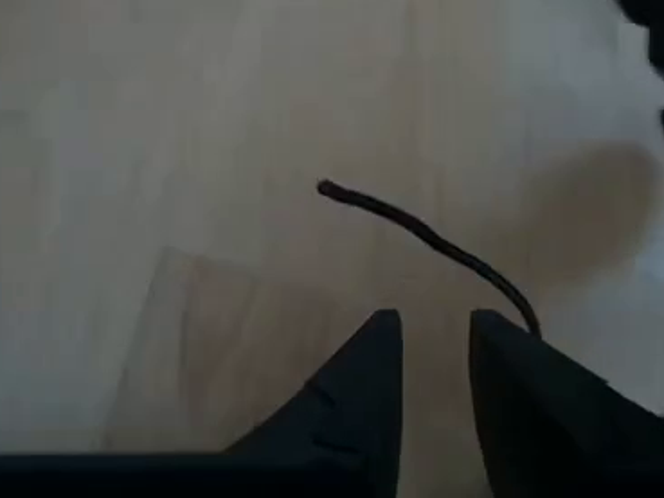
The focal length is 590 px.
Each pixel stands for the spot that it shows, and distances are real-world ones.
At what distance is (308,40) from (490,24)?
6.9cm

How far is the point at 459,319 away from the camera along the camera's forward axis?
13.9 cm

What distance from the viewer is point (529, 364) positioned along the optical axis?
78mm

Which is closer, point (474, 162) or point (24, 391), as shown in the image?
point (24, 391)

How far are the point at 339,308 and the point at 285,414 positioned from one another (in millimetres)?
61

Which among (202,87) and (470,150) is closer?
(202,87)

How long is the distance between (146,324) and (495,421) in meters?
0.065

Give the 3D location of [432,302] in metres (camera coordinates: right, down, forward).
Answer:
(0.024, 0.013, 0.137)

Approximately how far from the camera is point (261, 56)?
0.144 meters

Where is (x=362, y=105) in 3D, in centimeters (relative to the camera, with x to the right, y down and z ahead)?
(0.8, -3.7, 15.1)

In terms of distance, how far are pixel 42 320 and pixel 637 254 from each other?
0.160 m

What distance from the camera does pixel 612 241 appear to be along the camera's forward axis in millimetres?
170

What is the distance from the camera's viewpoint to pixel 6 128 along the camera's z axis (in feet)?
0.376

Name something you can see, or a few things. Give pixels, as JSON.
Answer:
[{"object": "cord", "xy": [421, 232]}]

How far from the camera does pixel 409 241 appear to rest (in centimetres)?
14.1

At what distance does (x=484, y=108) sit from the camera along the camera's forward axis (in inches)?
6.64

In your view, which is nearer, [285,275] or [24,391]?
[24,391]

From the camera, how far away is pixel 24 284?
10.6cm
